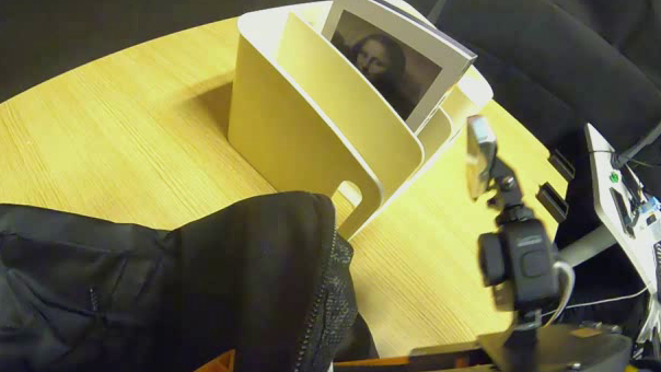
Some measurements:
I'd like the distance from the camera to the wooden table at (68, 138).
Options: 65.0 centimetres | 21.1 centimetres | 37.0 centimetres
37.0 centimetres
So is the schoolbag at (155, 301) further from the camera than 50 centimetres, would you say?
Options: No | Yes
No
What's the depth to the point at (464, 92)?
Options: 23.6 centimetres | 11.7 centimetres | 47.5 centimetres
47.5 centimetres
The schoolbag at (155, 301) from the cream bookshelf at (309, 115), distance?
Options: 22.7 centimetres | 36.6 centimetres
22.7 centimetres
